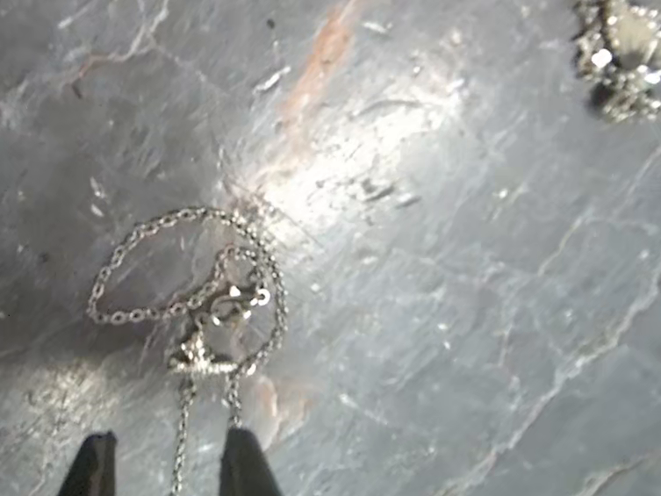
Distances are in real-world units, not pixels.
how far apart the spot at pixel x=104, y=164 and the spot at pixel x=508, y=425 A string stretched from the spot at pixel x=104, y=164 to the spot at pixel x=508, y=425 would measure 0.100 metres.
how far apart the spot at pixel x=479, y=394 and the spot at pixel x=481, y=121 A string stretched from the spot at pixel x=479, y=394 to the spot at pixel x=481, y=121 would measure 0.054 metres.
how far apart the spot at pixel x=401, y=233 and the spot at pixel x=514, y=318 A string stretched from the spot at pixel x=401, y=233 to the spot at pixel x=514, y=318 would measure 0.031 metres.
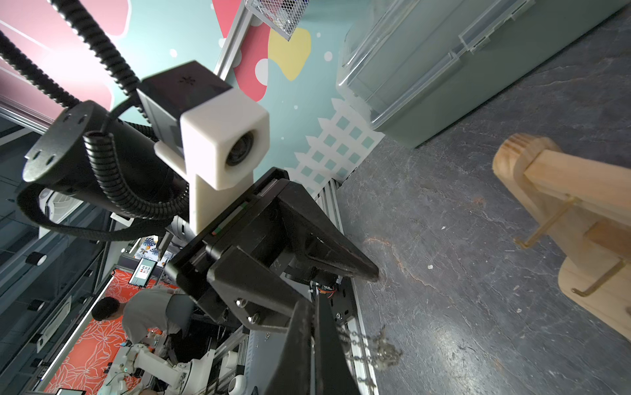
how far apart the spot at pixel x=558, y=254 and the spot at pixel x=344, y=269 A string stretched from the spot at pixel x=558, y=254 to the spot at pixel x=344, y=269 would measure 0.243 metres.
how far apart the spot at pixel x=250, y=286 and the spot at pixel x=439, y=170 A string stretched from the spot at pixel x=250, y=286 to the spot at pixel x=439, y=170 would measure 0.390 metres.
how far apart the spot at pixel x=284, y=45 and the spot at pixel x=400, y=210 A string stretched from the spot at pixel x=284, y=45 to the spot at pixel x=400, y=210 would measure 0.439 metres.
